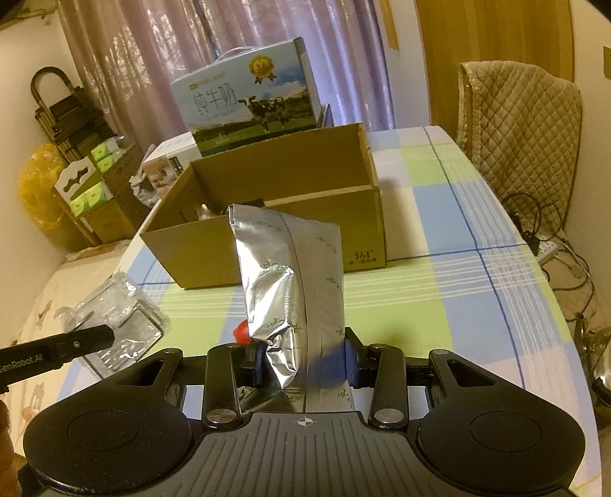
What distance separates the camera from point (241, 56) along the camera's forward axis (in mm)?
442

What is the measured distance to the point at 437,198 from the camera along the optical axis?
1.508 feet

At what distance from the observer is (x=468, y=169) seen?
497mm

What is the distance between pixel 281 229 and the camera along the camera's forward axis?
0.457 feet

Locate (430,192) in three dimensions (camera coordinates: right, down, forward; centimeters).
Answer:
(22.5, -10.4, 47.6)

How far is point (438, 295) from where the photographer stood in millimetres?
328

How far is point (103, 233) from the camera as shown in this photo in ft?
3.962

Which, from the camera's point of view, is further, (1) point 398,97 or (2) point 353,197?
(1) point 398,97

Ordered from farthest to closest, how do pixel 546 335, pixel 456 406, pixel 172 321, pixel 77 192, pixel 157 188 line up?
pixel 77 192, pixel 157 188, pixel 172 321, pixel 546 335, pixel 456 406

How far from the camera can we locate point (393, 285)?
36.0 centimetres

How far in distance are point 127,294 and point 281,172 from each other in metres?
0.386

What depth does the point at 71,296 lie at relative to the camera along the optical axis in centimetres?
103.2

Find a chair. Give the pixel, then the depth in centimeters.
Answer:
(523, 125), 54.0 centimeters

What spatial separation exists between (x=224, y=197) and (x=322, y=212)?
316mm

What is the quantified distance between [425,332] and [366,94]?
4.606 feet

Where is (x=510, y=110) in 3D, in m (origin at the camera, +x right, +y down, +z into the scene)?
(0.519, -0.359, 0.526)

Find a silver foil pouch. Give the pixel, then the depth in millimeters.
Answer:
[293,275], 122 millimeters

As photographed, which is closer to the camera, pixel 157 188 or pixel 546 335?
pixel 546 335

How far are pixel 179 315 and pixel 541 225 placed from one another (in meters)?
0.985
